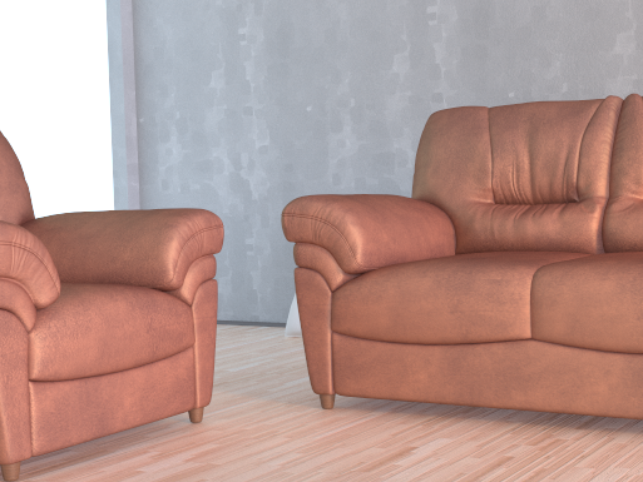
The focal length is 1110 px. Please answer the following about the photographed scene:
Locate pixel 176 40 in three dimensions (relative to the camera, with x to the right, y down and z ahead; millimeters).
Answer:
(-746, -1034, 5807)

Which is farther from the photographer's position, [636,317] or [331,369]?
[331,369]

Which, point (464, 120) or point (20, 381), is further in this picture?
point (464, 120)

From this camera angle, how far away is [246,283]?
5.65 m

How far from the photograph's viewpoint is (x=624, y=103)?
3.66 m

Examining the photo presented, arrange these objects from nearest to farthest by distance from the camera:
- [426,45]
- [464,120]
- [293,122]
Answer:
[464,120], [426,45], [293,122]

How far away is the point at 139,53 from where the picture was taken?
5941 mm

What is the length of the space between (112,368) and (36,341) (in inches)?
10.7

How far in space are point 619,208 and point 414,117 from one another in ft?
5.76

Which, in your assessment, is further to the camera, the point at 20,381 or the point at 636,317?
the point at 636,317

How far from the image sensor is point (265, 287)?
18.3 feet

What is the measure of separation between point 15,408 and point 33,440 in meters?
0.10

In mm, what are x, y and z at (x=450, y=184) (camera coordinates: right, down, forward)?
(451, -197, 3860)

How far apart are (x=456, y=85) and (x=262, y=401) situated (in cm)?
202

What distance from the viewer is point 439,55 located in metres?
5.01

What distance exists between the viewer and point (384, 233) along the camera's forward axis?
3396 millimetres

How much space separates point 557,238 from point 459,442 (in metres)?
0.94

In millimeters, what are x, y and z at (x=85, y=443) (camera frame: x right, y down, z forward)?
(-634, 549, 3032)

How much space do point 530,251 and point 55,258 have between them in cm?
150

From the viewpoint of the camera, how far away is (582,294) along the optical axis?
9.49ft

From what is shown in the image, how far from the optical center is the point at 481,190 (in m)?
3.80

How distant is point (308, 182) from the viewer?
17.8 feet

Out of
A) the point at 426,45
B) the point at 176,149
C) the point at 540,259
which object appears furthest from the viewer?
the point at 176,149
